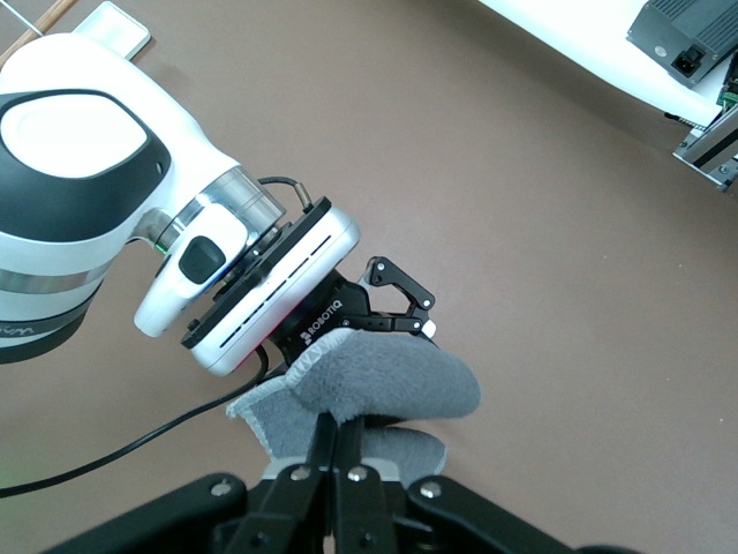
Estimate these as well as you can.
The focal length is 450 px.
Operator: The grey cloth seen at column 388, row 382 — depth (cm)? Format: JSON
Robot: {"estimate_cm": 17.2}
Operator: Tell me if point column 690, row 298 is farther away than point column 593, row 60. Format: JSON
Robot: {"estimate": false}
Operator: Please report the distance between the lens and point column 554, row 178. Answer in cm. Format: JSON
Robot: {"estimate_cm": 58.9}
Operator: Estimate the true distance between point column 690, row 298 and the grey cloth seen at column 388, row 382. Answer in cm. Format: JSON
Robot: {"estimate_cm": 52.9}
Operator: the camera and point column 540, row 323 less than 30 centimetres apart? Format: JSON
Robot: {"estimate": false}
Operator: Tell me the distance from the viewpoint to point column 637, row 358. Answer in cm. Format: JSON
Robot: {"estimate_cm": 52.8}
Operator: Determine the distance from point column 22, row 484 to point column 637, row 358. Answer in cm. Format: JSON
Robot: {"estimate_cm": 77.1}
